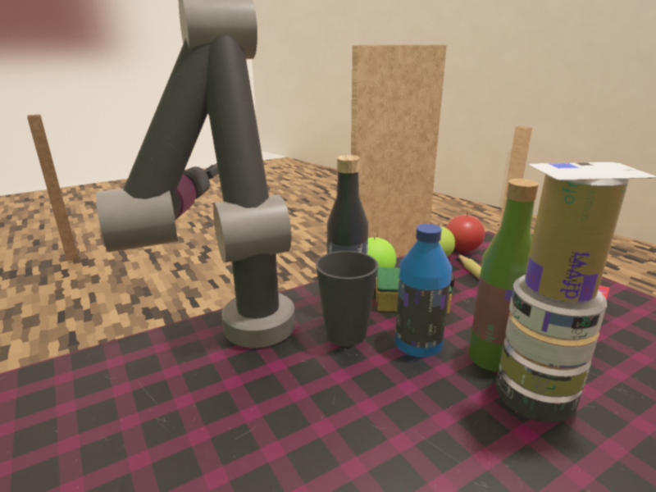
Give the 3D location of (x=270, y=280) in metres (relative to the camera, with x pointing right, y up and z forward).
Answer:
(-0.076, -0.045, 0.576)

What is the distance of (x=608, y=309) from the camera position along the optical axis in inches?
26.28

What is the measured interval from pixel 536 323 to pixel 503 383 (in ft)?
0.313

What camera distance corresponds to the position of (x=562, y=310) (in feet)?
1.351

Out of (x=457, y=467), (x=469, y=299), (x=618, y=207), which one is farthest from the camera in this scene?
(x=469, y=299)

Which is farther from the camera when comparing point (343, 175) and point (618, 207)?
point (343, 175)

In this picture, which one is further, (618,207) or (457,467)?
(457,467)

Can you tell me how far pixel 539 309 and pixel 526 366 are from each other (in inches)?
2.73

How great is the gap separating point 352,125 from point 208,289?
117.7cm

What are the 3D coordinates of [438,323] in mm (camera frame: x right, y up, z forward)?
(138, -97, 552)

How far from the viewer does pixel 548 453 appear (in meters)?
0.432

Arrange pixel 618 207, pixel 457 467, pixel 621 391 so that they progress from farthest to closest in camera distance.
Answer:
pixel 621 391 > pixel 457 467 > pixel 618 207

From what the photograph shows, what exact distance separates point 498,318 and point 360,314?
16.6 cm

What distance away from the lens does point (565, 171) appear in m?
0.389

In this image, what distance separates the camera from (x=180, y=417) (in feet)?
1.566

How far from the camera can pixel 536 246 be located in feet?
1.387

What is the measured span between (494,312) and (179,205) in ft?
1.443

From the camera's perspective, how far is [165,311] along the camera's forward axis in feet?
7.368

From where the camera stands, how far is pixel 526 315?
1.426ft

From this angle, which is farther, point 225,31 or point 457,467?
point 225,31

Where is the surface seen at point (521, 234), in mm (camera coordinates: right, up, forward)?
(211, 13, 482)

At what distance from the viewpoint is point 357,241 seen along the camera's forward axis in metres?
0.608

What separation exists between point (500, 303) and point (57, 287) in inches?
103.36
